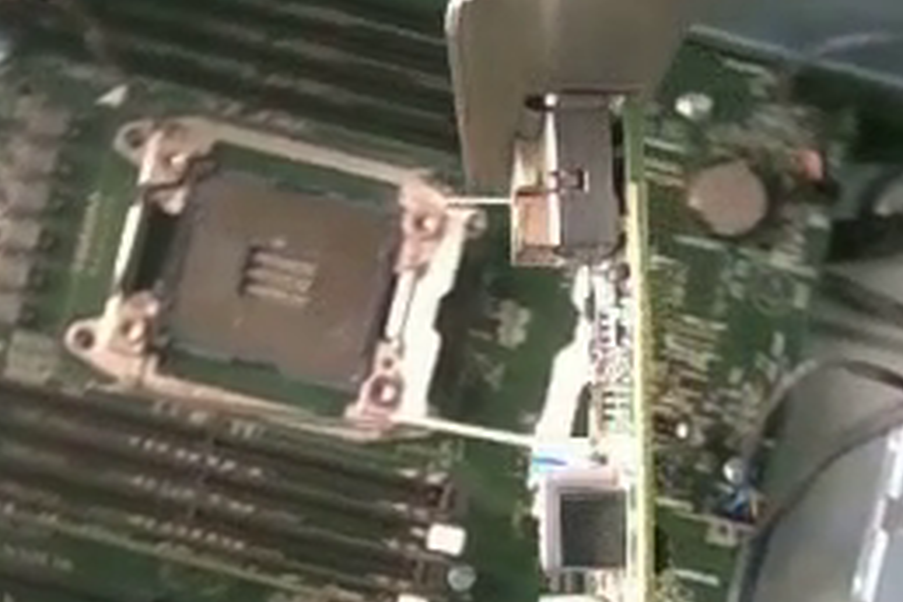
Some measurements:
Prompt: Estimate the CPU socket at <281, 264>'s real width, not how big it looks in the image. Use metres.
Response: 0.086 m wide.

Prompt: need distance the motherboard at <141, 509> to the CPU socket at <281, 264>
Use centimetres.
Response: Just about 7.6 cm.

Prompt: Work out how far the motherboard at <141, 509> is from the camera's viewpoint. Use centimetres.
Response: Close to 37.2 cm.

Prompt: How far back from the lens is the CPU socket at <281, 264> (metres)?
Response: Maybe 0.373 m.

